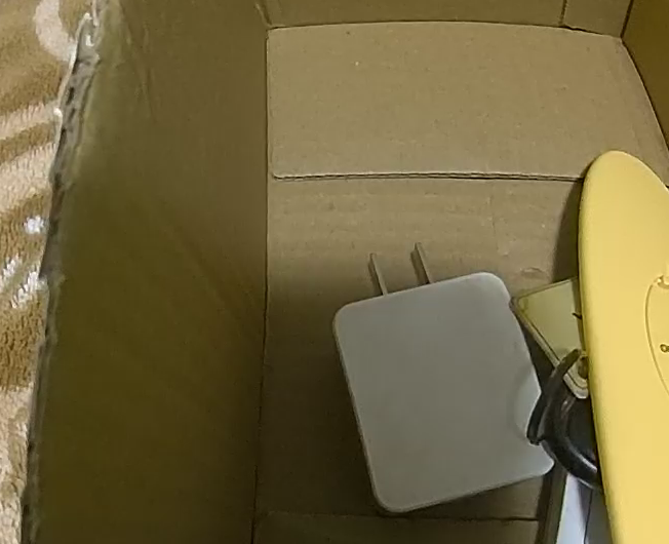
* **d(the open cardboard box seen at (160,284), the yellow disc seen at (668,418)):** 11.4 cm.
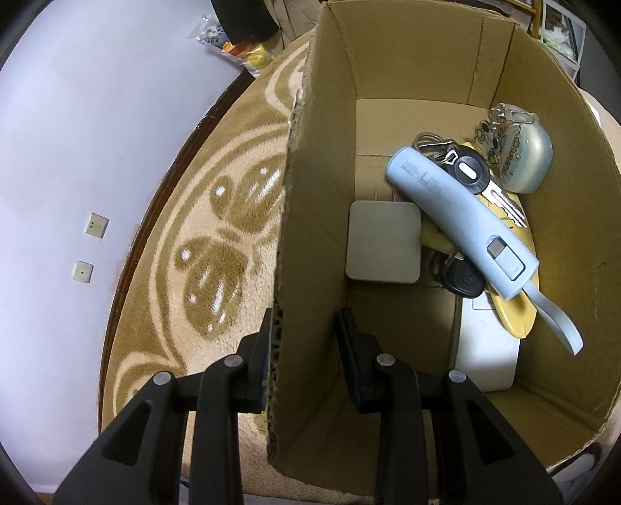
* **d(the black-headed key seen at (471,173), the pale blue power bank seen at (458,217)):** 4.4 cm.
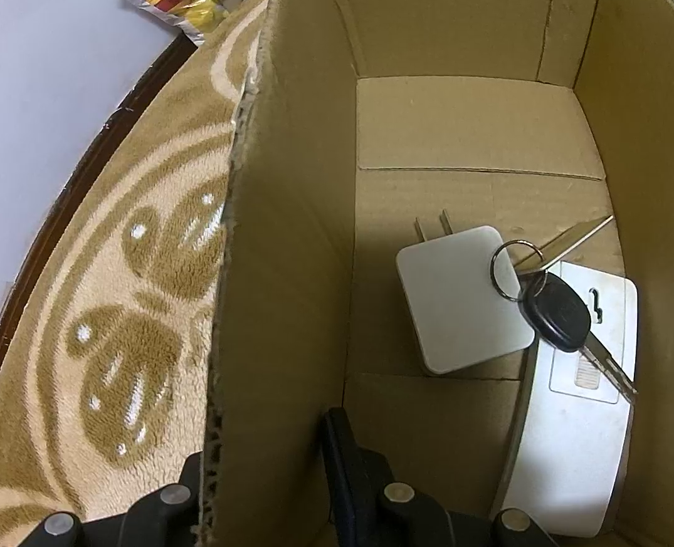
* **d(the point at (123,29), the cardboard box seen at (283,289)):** 112.0 cm.
